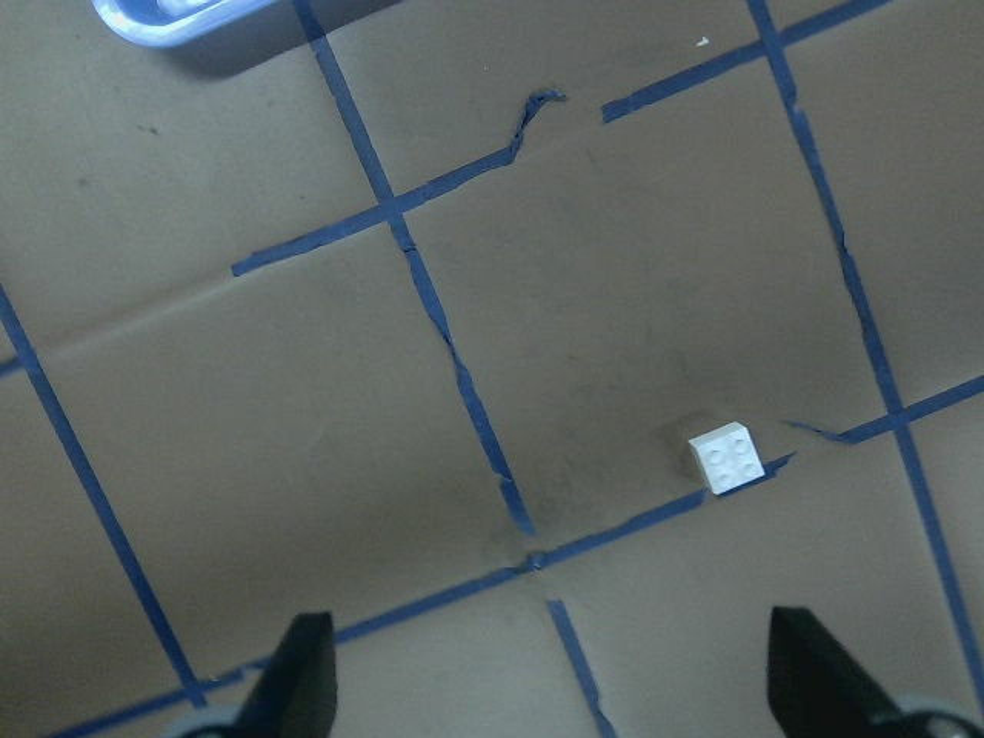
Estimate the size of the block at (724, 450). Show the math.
Actual size ~ 3.5 cm
Edge pixels: (715, 429), (738, 484)
Apparent size = sqrt((738 - 715)**2 + (484 - 429)**2) = 60 px
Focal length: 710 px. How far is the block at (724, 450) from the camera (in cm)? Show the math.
Distance = focal length * actual size / apparent size = 710 * 3.5 / 60 = 41.4 cm
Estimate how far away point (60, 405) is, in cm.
43.2
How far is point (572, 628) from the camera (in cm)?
45.2
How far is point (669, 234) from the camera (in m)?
0.419
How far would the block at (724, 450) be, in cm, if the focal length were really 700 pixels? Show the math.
Distance = focal length * actual size / apparent size = 700 * 3.5 / 60 = 40.8 cm
